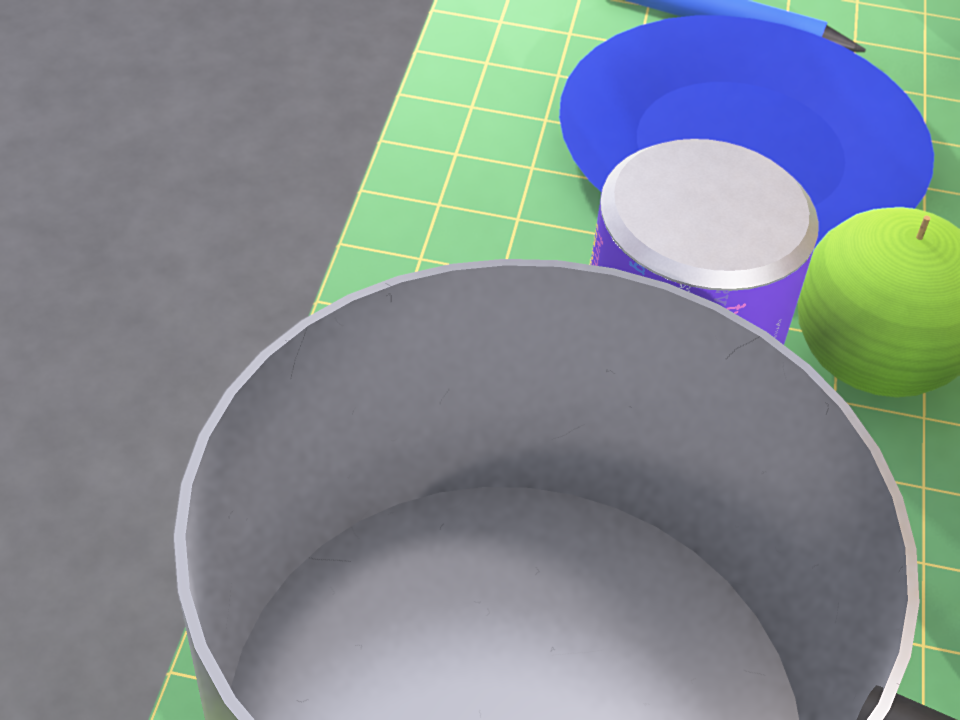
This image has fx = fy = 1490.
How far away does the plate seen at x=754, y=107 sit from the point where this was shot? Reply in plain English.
Looking through the camera, the plate seen at x=754, y=107 is about 70.8 centimeters away.
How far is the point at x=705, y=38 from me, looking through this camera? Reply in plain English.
The z-distance from the camera to the point at x=705, y=38 is 72.8 centimeters.
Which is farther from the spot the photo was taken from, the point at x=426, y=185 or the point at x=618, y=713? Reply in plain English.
Between the point at x=426, y=185 and the point at x=618, y=713, the more distant from the lens is the point at x=426, y=185.
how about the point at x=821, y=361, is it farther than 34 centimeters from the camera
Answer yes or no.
yes
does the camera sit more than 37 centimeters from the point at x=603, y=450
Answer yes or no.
yes
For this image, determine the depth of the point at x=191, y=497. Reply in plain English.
From the look of it, the point at x=191, y=497 is 40.1 centimeters from the camera.
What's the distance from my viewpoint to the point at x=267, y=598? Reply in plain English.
Measured from the camera, the point at x=267, y=598 is 50.6 centimeters away.
